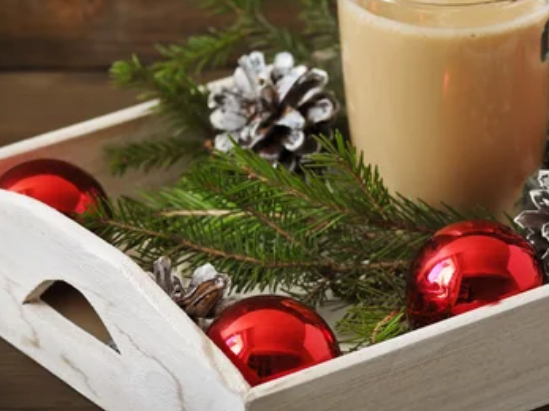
> Determine whether point (19, 116) or point (383, 282) is closer to the camera.
Closer: point (383, 282)
> Give the depth of the clear glass cup relative to the camera. Roughly is fine.
Roughly 763 mm.
> depth from camera for the evergreen sprig seen at (285, 226)
Roughly is fine.
Roughly 751 mm.
> How far are the clear glass cup seen at (461, 65) and the evergreen sprig seen at (285, 226) from each other? Roughly is fine.
~90 mm
> How much distance separates the camera from point (359, 234)? Roughly is fine.
Close to 765 mm.
> What is the depth value of point (130, 377)? Roughly is fine.
It's about 704 mm away.
